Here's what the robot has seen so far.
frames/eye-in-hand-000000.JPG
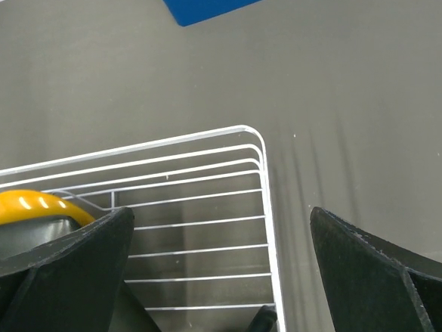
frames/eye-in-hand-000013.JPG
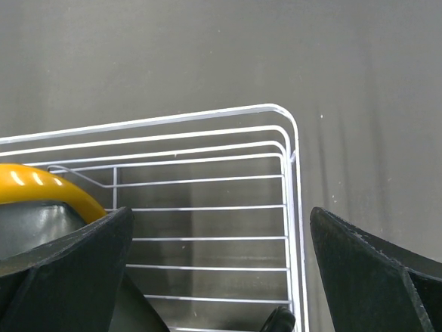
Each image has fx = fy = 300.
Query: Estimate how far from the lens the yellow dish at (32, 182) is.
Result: 263 mm.
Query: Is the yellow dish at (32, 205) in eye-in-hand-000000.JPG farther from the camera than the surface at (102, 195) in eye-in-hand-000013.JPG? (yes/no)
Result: No.
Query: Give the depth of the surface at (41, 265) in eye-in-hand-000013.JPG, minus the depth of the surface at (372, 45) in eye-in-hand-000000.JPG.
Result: -269 mm.
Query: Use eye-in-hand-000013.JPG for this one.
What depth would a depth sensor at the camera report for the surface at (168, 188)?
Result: 346 mm.
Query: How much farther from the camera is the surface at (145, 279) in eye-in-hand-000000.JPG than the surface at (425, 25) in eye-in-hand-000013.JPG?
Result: 70 mm.
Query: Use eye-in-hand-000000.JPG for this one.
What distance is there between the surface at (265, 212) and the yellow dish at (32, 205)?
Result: 239 mm.
